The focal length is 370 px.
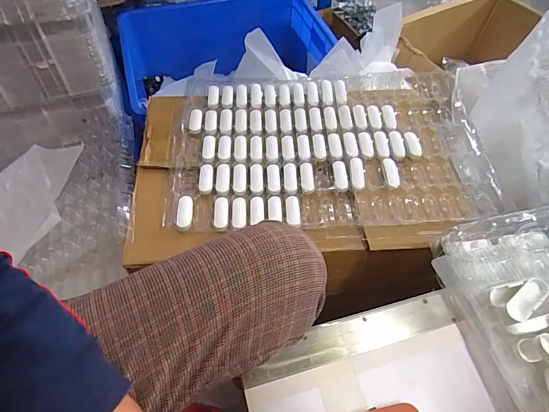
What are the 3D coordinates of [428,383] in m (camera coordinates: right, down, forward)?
(0.172, 0.197, 0.410)

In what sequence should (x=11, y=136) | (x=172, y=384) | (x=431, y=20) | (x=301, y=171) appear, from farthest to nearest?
(x=431, y=20) → (x=11, y=136) → (x=301, y=171) → (x=172, y=384)

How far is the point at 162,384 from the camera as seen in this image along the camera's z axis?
0.334 meters

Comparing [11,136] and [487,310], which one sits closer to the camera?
[487,310]

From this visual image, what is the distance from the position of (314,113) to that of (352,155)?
133mm

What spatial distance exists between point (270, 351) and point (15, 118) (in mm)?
757

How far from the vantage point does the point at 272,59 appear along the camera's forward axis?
0.877 m

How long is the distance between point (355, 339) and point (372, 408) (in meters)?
0.074

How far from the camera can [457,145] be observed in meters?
0.731

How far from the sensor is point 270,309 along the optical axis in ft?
1.165

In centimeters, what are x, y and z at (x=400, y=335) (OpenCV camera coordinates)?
(15.2, 15.5, 44.4)

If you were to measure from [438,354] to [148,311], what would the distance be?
0.329 meters

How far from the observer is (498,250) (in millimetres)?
480

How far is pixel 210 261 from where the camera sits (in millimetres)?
360

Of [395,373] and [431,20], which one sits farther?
[431,20]

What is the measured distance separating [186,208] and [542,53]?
68.5 centimetres

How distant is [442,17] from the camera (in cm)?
110.3

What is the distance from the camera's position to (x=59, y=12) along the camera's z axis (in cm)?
66.8

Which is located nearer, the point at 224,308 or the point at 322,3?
the point at 224,308

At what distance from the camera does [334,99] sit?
79.3 cm

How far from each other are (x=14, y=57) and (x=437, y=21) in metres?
1.099

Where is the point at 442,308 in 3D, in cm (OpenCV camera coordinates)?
(21.1, 12.8, 46.3)

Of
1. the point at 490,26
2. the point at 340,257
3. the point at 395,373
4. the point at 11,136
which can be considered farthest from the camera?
the point at 490,26
